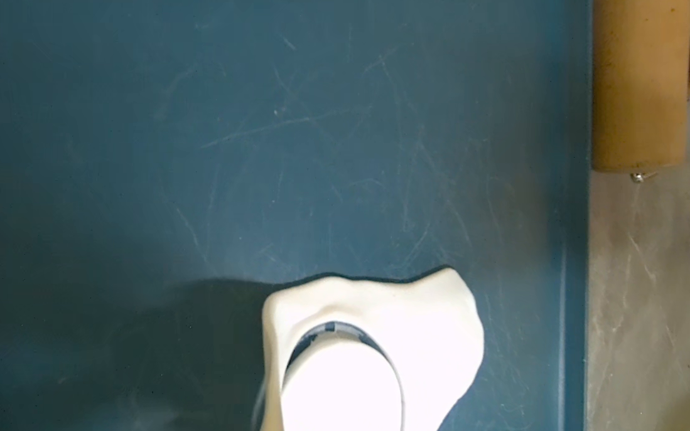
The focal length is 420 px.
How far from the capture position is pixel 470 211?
0.189 m

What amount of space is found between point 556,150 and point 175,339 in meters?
0.203

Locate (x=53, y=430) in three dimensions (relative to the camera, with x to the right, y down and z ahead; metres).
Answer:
(-0.075, 0.051, 0.096)

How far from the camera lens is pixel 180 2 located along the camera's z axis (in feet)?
0.370

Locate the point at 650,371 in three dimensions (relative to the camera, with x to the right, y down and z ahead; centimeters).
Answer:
(22.8, 11.2, 33.9)

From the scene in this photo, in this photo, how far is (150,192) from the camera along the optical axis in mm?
109

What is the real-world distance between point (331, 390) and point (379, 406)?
2.4 cm

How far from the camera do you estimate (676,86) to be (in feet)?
0.752

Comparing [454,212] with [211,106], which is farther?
[454,212]

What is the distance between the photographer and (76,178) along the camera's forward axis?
0.323 ft

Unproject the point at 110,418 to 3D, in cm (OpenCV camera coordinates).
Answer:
(-6.4, 5.2, 10.4)

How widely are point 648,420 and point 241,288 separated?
1.204 ft

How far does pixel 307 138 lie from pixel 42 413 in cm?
10.4

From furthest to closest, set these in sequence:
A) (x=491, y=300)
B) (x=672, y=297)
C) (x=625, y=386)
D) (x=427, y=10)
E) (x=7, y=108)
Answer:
(x=672, y=297) → (x=625, y=386) → (x=491, y=300) → (x=427, y=10) → (x=7, y=108)

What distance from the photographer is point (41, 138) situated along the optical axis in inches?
3.69

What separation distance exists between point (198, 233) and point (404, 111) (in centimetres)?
8.8

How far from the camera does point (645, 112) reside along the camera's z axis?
0.229m

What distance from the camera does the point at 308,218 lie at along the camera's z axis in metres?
0.139

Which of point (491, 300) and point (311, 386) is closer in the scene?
point (311, 386)

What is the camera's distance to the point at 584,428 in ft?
0.814

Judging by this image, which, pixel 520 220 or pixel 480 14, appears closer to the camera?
pixel 480 14

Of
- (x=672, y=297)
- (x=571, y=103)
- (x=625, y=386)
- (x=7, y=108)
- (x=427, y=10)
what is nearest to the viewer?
(x=7, y=108)

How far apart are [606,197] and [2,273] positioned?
304 mm
